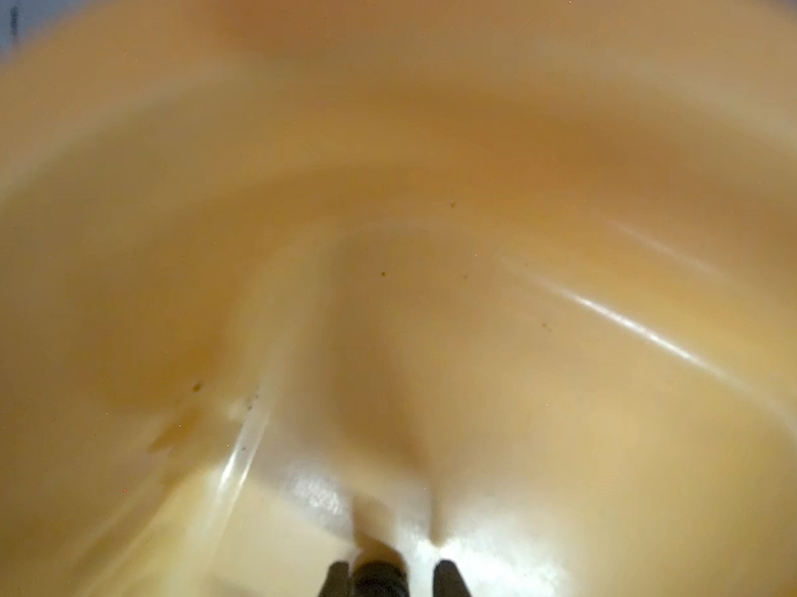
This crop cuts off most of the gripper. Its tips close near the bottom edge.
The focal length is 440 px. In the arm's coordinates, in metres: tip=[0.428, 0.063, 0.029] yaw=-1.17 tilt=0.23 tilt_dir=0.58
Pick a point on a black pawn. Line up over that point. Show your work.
Black pawn: at (380, 587)
Going straight down, the gripper lands at: (392, 546)
Offset right in the image: about -0.003 m
Offset up in the image: about -0.007 m
Image right, in the arm's axes = (cos(yaw), sin(yaw)) = (cos(-1.17), sin(-1.17)) = (0.390, -0.921)
Image up, in the arm's axes = (-sin(yaw), cos(yaw)) = (0.921, 0.390)
Move = offset right * image right + offset up * image up = -0.003 * (0.390, -0.921) + (-0.007) * (0.921, 0.390) = (-0.008, 0.000) m
Target = tip + move = (0.428, 0.063) + (-0.008, 0.000) = (0.420, 0.063) m
Distance to move = sqrt((-0.008)^2 + 0.000^2) = 0.008 m
Lined up already (within 0.02 m)? 0.008 < 0.02, so yes
